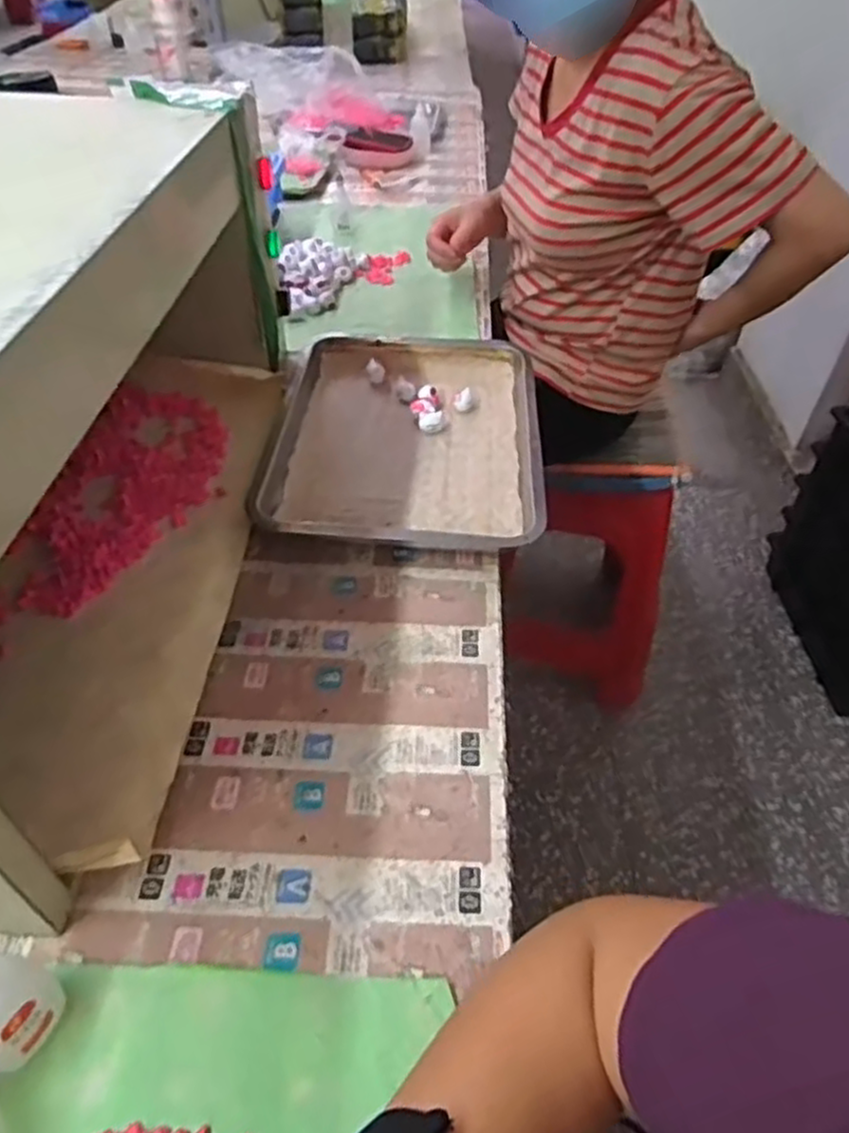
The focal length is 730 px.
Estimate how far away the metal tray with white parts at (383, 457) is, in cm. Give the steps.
Endpoints: (253, 495), (545, 493)
Real span ~ 29.6 cm
Span in the image = sqrt((545 - 253)**2 + (495 - 493)**2) = 292 px
Depth = focal length * real span / span in the image = 730 * 29.6 / 292 = 74.0 cm
